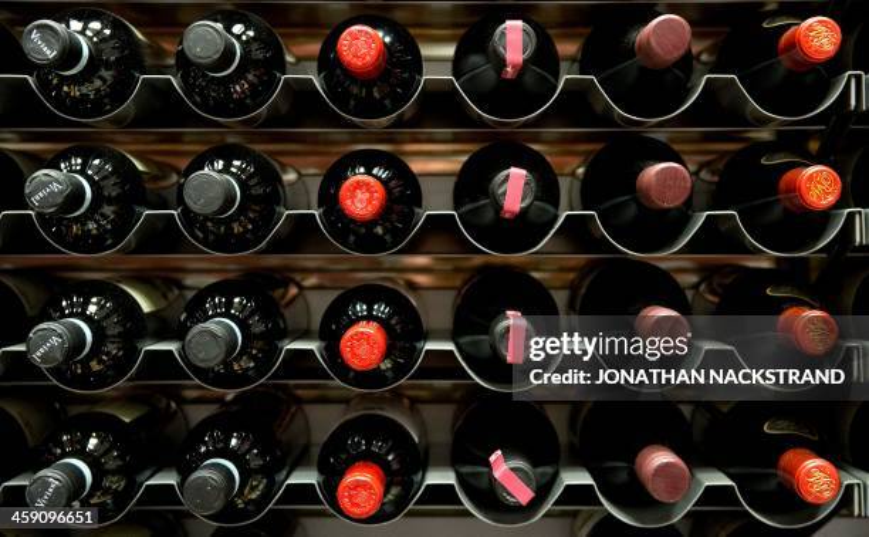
The real-world distance between the pink label on bottle neck near (513, 50) and the wine bottle near (104, 455) is approximately 380mm.
A string stretched from the bottle neck near (56, 47) to point (604, 421) would measure 443mm.
Comparing the wine bottle near (104, 455) and the pink label on bottle neck near (513, 50), the more distant object is the wine bottle.
